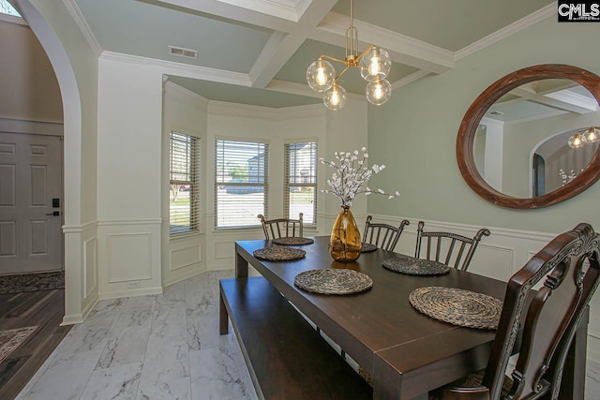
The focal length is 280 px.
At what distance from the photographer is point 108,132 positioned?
3.14 m

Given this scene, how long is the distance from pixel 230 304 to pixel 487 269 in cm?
245

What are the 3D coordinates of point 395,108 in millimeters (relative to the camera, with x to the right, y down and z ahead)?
(1328, -1283, 3912)

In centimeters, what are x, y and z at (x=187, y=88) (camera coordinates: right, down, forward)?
(-157, -155, 389)

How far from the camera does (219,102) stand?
4453mm

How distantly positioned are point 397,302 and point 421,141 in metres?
2.77

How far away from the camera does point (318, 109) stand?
456cm

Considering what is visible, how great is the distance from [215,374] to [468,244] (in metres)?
2.62

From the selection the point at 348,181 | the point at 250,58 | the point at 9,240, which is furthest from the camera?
the point at 9,240

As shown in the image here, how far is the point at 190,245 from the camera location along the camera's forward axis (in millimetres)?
4148

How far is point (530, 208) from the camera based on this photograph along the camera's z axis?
94.7 inches

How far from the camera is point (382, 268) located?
1757 mm

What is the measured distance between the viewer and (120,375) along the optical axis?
1.91 meters

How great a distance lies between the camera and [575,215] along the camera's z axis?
2164mm

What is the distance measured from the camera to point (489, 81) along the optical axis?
2.76m

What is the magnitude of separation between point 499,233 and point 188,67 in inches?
153

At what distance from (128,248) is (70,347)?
4.01 feet

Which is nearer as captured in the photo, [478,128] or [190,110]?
[478,128]

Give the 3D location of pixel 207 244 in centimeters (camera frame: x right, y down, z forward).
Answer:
(-148, 72, 448)

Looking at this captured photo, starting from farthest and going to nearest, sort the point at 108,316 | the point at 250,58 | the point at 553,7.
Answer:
the point at 250,58 > the point at 108,316 > the point at 553,7

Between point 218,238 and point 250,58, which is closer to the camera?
point 250,58

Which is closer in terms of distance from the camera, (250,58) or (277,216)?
(250,58)

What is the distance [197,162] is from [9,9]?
2922mm
